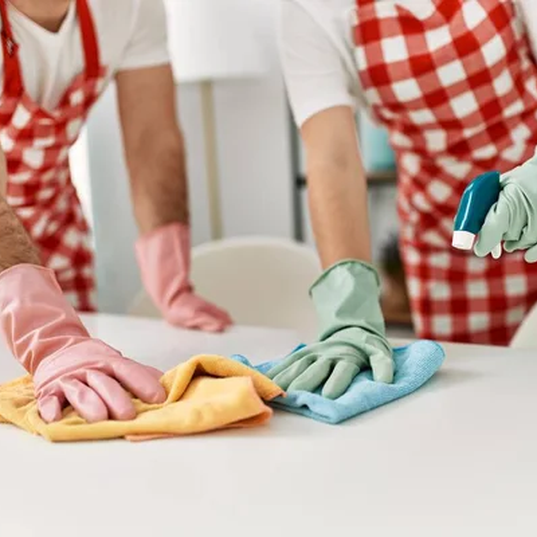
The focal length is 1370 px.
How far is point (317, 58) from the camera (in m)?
1.969
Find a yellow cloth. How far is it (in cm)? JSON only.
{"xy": [179, 415], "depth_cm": 143.9}
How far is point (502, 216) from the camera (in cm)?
142.8
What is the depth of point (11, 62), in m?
1.989
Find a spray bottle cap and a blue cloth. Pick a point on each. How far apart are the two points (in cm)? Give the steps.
Spray bottle cap: at (475, 211), depth ≈ 142.9 cm
Blue cloth: at (364, 384), depth ≈ 152.1 cm
Gap in the image plane ≈ 22.1 cm
Depth gap = 152.1 − 142.9 = 9.2 cm
Straight-line distance = √(gap in the image plane² + depth gap²) = √(22.1² + 9.2²) = 23.9 cm
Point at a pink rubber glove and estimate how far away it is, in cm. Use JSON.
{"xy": [65, 351], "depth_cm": 159.4}
